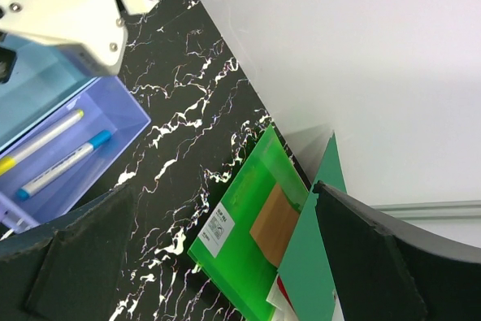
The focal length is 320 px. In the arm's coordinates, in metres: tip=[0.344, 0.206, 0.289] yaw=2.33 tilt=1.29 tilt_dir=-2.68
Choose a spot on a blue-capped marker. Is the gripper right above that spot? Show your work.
Blue-capped marker: at (32, 187)
Where the gripper would land: (37, 221)
Offset right in the picture ≈ -0.011 m
Offset up in the picture ≈ 0.035 m
Picture right, in the arm's axes = (cos(yaw), sin(yaw)) = (cos(2.33), sin(2.33)) = (-0.688, 0.725)
Picture up, in the arm's axes = (-sin(yaw), cos(yaw)) = (-0.725, -0.688)
Move = offset right · picture right + offset up · picture up = -0.011 · (-0.688, 0.725) + 0.035 · (-0.725, -0.688) = (-0.018, -0.032) m
Target = tip + move = (0.344, 0.206) + (-0.018, -0.032) = (0.326, 0.174) m
Length of the move = √((-0.018)² + (-0.032)²) = 0.037 m
Lined up (within 0.02 m)? 0.037 ≥ 0.02, so no
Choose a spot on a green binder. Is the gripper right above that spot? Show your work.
Green binder: at (226, 251)
Where the gripper would land: (37, 221)
Offset right in the picture ≈ 0.282 m
Offset up in the picture ≈ -0.033 m
Picture right, in the arm's axes = (cos(yaw), sin(yaw)) = (cos(2.33), sin(2.33)) = (-0.688, 0.725)
Picture up, in the arm's axes = (-sin(yaw), cos(yaw)) = (-0.725, -0.688)
Move = offset right · picture right + offset up · picture up = 0.282 · (-0.688, 0.725) + (-0.033) · (-0.725, -0.688) = (-0.170, 0.227) m
Target = tip + move = (0.344, 0.206) + (-0.170, 0.227) = (0.174, 0.433) m
Length of the move = √((-0.170)² + 0.227²) = 0.284 m
Lined up (within 0.02 m)? 0.284 ≥ 0.02, so no
